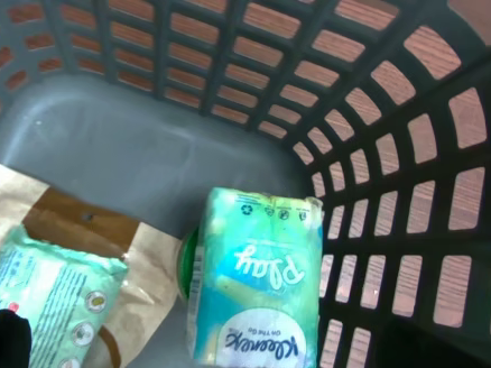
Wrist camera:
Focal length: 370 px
<question>Measuring horizontal pixel position from the image's left edge, is the Kleenex pack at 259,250 farther from that edge than the mint-green packet at 55,284?</question>
<answer>yes</answer>
<question>If the image is given a quarter turn clockwise, would the mint-green packet at 55,284 end up below or above the Kleenex pack?</question>
<answer>above</answer>
